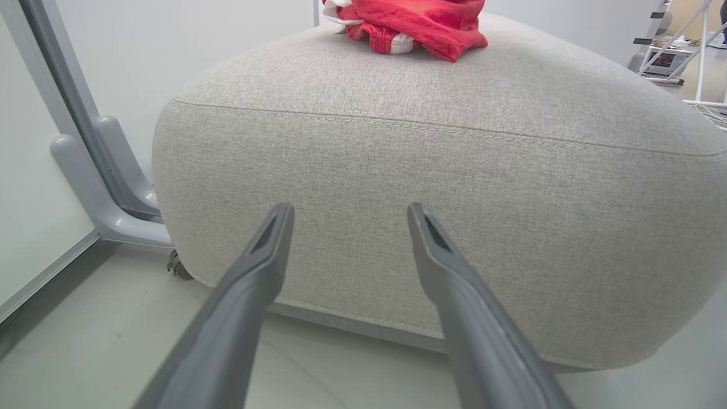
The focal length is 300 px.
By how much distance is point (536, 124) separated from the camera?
0.218 metres

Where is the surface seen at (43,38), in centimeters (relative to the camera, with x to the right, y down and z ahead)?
(-44.1, -22.8, 36.7)

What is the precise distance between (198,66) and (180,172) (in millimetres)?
520

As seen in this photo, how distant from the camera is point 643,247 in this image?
0.213 meters

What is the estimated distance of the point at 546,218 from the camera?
0.719 feet

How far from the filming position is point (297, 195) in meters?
0.255

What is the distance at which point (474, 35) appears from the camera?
0.939 ft

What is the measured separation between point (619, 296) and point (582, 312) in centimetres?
3.1

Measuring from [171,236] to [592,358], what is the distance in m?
0.459

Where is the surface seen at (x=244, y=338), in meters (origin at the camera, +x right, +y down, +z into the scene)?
(-0.027, 0.030, 0.068)

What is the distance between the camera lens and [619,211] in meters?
0.208

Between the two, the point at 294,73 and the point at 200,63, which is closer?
the point at 294,73

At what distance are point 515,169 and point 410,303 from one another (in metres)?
0.161

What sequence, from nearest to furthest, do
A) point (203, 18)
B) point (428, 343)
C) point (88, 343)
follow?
point (428, 343), point (88, 343), point (203, 18)

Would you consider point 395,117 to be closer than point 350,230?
Yes

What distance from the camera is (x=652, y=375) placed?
1.294 ft

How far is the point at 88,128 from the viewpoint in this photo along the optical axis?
0.455 meters
